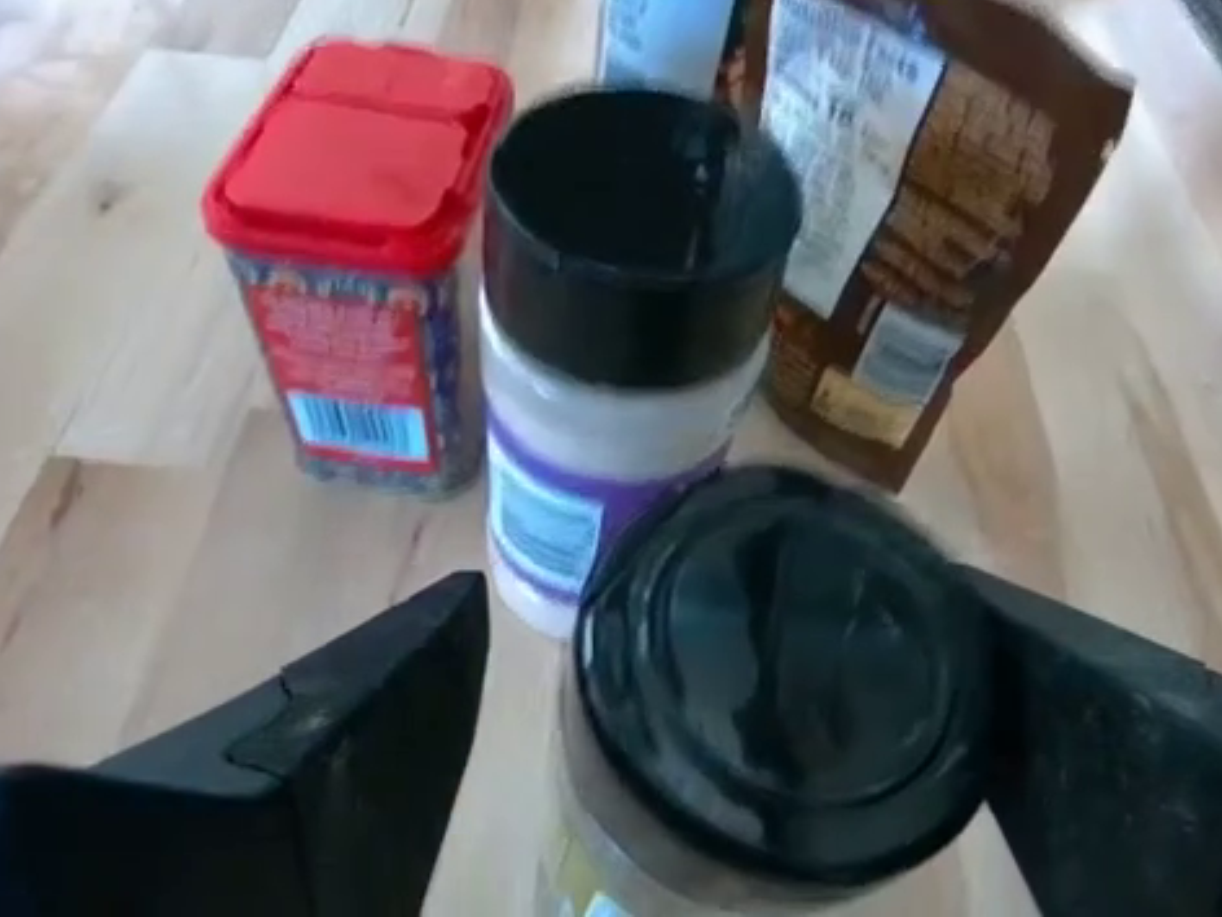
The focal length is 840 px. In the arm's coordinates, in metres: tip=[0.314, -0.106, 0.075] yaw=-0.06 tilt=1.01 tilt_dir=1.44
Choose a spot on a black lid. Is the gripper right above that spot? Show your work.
Black lid: pixel (785, 664)
Going straight down, the gripper lands at: (699, 605)
Error right in the image ~ 0.004 m
Error up in the image ~ -0.017 m
Image right, in the arm's axes = (cos(yaw), sin(yaw)) = (cos(-0.06), sin(-0.06)) = (0.998, -0.060)
Image up, in the arm's axes = (-sin(yaw), cos(yaw)) = (0.060, 0.998)
Move = error right * image right + error up * image up = 0.004 * (0.998, -0.060) + (-0.017) * (0.060, 0.998) = (0.003, -0.017) m
Target = tip + move = (0.314, -0.106) + (0.003, -0.017) = (0.317, -0.123) m
Distance to move = sqrt(0.003**2 + (-0.017)**2) = 0.017 m
Lined up (within 0.02 m)? 0.017 < 0.02, so yes
